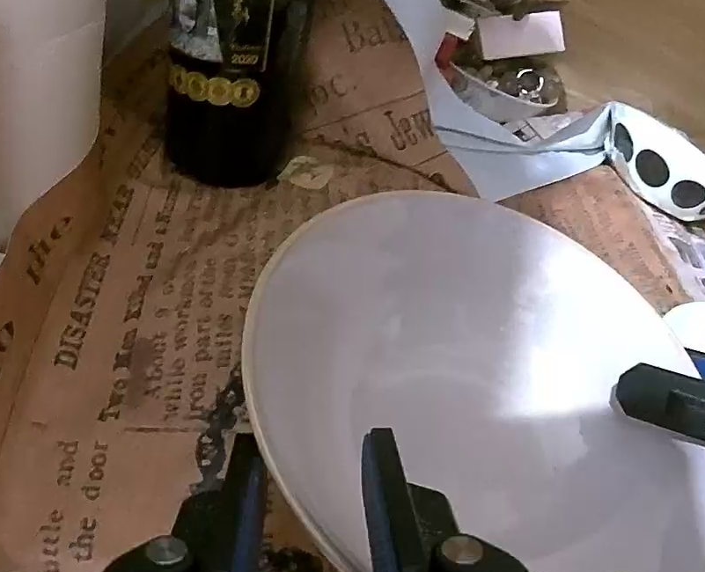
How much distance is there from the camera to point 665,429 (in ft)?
0.526

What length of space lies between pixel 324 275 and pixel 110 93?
0.175 meters

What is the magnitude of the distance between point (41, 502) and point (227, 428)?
0.223 ft

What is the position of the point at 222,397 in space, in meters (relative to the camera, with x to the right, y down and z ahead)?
(-0.045, 0.039, 0.181)

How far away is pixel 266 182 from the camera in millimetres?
286

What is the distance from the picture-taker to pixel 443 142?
1.129 feet

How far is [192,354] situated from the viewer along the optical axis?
19.4cm

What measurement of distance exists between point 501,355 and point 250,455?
0.117 m

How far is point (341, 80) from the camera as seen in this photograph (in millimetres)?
292

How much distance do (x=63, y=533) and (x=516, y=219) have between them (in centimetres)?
18.4

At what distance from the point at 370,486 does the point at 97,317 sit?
0.494 feet

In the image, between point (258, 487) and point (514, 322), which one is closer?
point (258, 487)

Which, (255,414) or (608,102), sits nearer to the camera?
(255,414)

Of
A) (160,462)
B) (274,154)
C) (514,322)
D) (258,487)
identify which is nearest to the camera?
(258,487)

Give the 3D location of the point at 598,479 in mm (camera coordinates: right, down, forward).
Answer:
(86, 66, 165)

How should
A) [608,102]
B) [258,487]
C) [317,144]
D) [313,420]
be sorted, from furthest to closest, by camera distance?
1. [608,102]
2. [317,144]
3. [313,420]
4. [258,487]

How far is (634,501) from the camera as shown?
5.88 inches

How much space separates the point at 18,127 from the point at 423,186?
0.218 meters

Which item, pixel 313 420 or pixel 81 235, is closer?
pixel 313 420

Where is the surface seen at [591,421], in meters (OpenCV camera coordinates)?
(0.088, 0.048, 0.178)

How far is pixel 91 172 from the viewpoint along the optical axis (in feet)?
0.693

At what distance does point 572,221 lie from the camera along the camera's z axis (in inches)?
13.86

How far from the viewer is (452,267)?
0.184m
